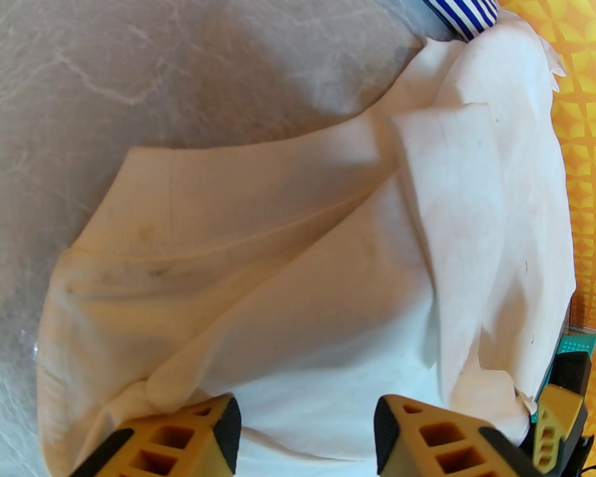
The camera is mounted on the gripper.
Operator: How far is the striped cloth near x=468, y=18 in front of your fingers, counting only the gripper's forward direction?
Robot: The striped cloth is 0.096m ahead.
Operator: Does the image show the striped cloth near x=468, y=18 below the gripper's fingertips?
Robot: No.
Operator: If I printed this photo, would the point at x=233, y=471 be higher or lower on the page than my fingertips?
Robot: In the photo, the point at x=233, y=471 appears lower than the fingertips.
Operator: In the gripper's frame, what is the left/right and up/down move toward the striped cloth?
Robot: The offset is 0.106m to the right and 0.145m up.
